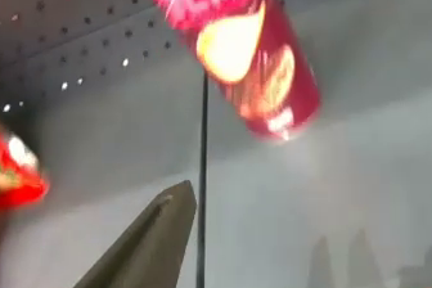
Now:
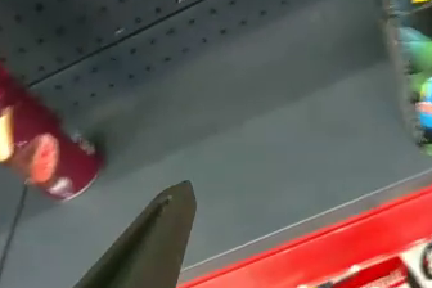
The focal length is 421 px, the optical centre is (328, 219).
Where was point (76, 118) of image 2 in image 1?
hidden
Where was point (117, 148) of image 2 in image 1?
[331, 77]
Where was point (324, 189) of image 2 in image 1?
out of view
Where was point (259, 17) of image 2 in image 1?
out of view
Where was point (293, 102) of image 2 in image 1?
out of view
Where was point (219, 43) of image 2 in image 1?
out of view
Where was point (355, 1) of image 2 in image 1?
out of view
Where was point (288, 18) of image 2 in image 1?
out of view
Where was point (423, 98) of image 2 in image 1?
out of view
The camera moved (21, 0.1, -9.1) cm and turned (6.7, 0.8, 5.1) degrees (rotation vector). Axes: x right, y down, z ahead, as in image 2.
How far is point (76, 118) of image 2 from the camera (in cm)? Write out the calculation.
Match in image 1: hidden, so can't triangulate
Depth: about 50.4 cm
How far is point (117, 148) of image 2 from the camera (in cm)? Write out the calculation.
Match in image 1: (331, 77)
Lens distortion: small
Corrected for the turn = (331, 77) rotated by (-6.7, -0.8, -5.1) degrees = (315, 130)
Shift in x = 315 - 117 = 198 px
Pixels from centre = 315 - 328 = -13 px
Depth = (focal length * move right - pixels from centre * move ahead) / shift = (421 * 21 - (-13) * (-9.1)) / 198 = (8841 - 118.3) / 198 = 8722.7 / 198 = 44.1 cm
